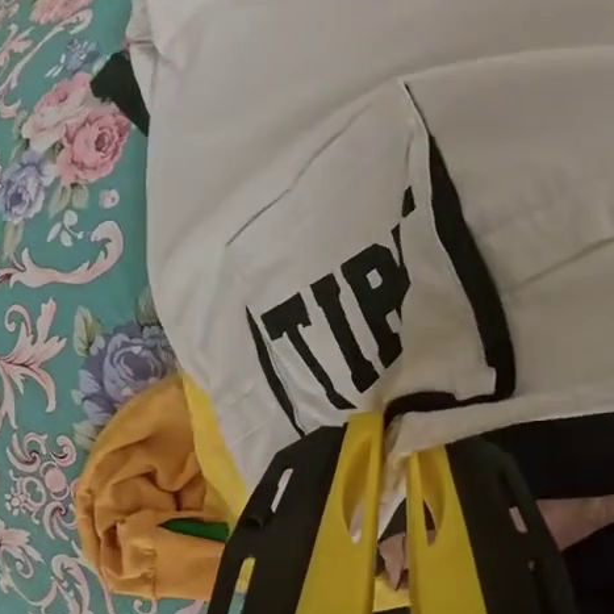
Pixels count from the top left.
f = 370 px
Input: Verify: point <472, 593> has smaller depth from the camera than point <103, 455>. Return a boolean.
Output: True
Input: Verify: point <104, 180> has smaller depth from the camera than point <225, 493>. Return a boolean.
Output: False
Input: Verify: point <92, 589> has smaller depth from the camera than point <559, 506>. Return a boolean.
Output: False
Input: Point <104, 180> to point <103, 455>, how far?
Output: Approximately 0.297 metres.
